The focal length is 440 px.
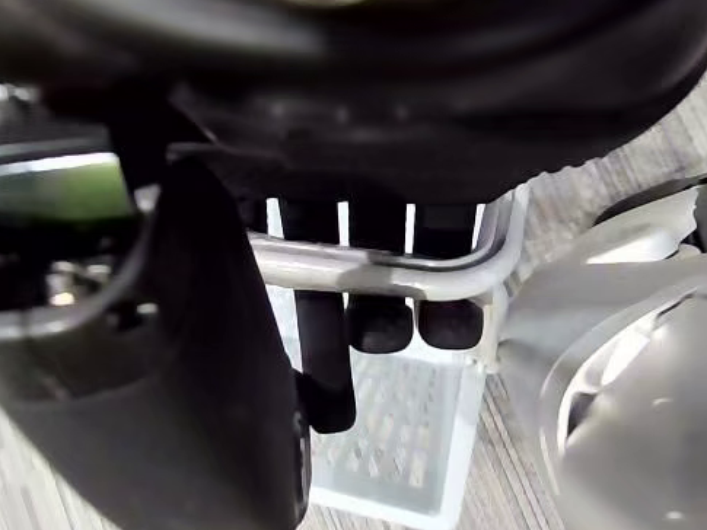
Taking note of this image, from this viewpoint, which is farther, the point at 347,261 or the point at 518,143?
the point at 347,261

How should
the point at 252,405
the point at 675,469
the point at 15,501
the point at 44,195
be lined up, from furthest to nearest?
1. the point at 15,501
2. the point at 675,469
3. the point at 252,405
4. the point at 44,195

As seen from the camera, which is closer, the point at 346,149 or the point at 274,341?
the point at 346,149

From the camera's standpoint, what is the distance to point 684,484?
0.098 meters

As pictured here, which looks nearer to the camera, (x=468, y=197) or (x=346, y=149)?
(x=346, y=149)

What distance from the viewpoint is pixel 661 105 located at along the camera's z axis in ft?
0.191

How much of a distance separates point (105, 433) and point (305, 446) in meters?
0.057

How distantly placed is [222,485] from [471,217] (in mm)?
75

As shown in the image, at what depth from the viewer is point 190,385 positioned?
2.53 inches

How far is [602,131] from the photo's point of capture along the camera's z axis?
5.9 centimetres

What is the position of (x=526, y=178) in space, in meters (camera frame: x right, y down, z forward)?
(0.029, -0.015, 0.072)

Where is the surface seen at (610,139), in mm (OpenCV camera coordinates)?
(37, -18, 61)

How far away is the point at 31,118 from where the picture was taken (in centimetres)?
5.2

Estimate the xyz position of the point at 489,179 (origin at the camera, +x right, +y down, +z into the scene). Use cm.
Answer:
(2.2, -1.4, 6.9)

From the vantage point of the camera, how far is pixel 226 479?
0.255 ft

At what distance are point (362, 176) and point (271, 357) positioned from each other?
3.7cm

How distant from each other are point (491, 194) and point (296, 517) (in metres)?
0.087

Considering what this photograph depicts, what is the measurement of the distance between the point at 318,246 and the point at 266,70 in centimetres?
6.4

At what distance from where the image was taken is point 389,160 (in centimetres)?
6.2

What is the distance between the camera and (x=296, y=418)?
0.099 metres

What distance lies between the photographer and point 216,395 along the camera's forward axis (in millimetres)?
69

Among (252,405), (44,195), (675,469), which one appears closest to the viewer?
(44,195)

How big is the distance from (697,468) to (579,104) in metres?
0.097
